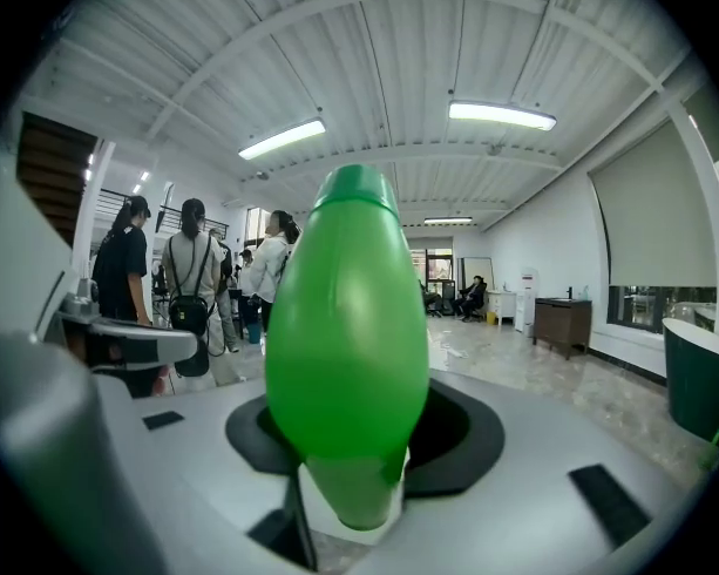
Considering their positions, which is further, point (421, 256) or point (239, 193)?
point (421, 256)

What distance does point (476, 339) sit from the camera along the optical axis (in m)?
2.841

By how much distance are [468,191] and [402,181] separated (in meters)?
1.513

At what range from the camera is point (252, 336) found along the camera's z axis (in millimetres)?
2678

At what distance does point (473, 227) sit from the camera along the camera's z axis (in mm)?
4501

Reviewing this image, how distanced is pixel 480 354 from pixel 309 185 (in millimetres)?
4283

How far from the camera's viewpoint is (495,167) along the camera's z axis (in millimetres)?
2181

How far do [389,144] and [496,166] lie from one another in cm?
187.5

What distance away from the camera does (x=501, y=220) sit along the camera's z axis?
12.631ft

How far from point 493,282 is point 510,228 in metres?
1.657

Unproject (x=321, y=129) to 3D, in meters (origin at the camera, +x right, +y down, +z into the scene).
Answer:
(-0.412, -1.694, 1.495)

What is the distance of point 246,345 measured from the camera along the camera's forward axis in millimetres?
2526

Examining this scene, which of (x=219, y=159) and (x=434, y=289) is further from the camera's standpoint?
(x=434, y=289)

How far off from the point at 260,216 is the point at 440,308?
724.3 centimetres

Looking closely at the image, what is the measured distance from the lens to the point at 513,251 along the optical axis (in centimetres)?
347.9

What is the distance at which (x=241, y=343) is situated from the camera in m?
2.600

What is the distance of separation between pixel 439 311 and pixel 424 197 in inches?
125.73

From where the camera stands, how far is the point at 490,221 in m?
4.056

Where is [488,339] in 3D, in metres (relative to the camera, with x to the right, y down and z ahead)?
(2.327, 0.971, 2.753)

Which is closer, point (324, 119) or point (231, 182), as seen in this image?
point (324, 119)

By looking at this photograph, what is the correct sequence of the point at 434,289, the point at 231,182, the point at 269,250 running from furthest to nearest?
the point at 434,289
the point at 231,182
the point at 269,250

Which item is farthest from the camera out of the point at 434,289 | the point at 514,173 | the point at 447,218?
the point at 434,289

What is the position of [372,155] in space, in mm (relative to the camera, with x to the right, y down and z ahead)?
(185, -1920, 2207)
